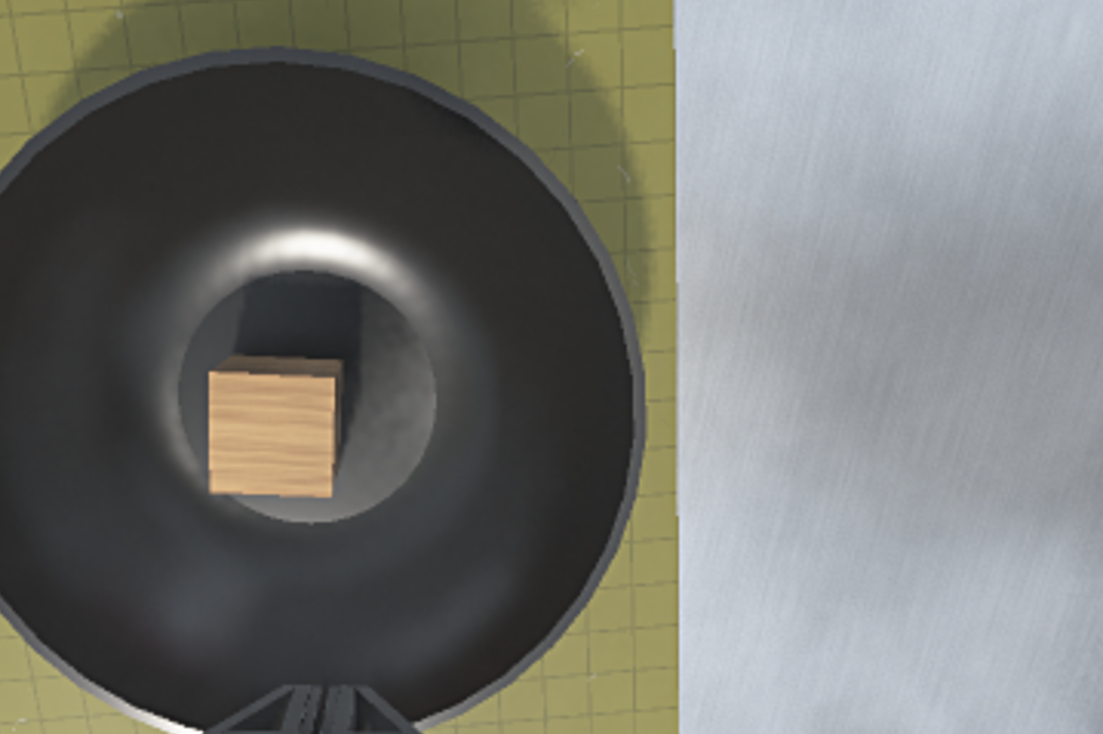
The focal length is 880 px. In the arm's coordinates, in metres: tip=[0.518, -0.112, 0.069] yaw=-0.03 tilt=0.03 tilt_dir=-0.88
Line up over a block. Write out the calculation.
Block: at (274, 425)
Where the gripper would land: (368, 436)
Offset right in the image ≈ -0.022 m
Offset up in the image ≈ 0.009 m
Image right, in the arm's axes = (cos(yaw), sin(yaw)) = (cos(-0.03), sin(-0.03)) = (1.000, -0.030)
Image up, in the arm's axes = (-sin(yaw), cos(yaw)) = (0.030, 1.000)
Move = offset right · image right + offset up · image up = -0.022 · (1.000, -0.030) + 0.009 · (0.030, 1.000) = (-0.022, 0.010) m
Target = tip + move = (0.518, -0.112) + (-0.022, 0.010) = (0.496, -0.102) m
Distance to move = √((-0.022)² + 0.010²) = 0.024 m
Already lined up (within 0.02 m)? 0.024 ≥ 0.02, so no
